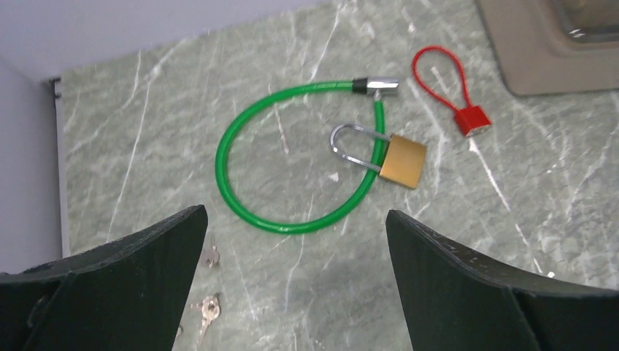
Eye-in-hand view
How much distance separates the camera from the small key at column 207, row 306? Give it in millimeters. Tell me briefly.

Roughly 340 mm.

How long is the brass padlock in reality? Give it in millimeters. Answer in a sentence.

I'd guess 117 mm.

